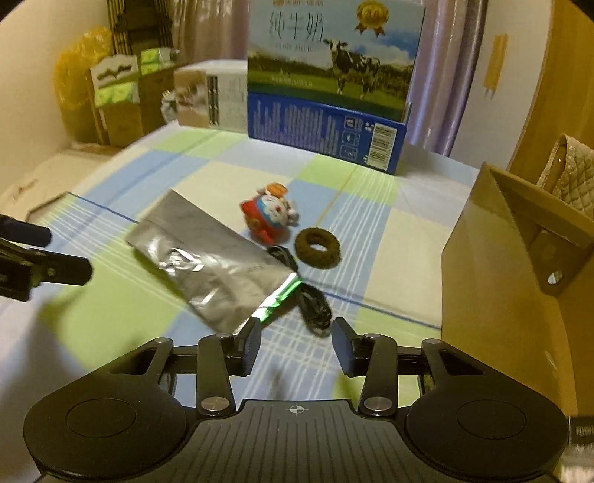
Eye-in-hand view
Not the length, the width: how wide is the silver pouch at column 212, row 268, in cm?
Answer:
7.2cm wide.
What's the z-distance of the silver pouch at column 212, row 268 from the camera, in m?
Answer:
Maybe 0.219m.
